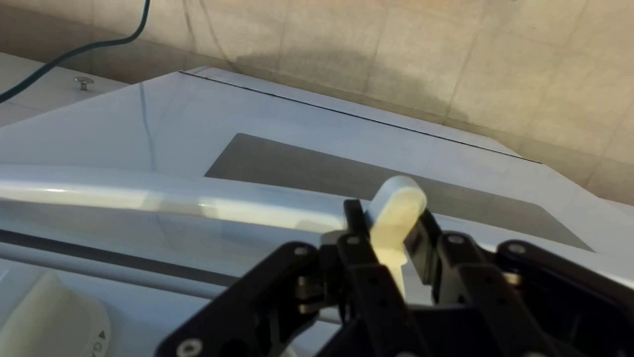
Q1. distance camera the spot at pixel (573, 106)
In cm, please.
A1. 94.7 cm

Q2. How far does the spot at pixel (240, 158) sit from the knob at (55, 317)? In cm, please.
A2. 24.4 cm

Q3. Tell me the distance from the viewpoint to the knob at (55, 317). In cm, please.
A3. 13.0 cm

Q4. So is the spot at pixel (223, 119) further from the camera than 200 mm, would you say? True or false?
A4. True

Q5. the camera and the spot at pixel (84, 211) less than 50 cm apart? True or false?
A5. True

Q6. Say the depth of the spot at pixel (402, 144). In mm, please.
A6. 589 mm

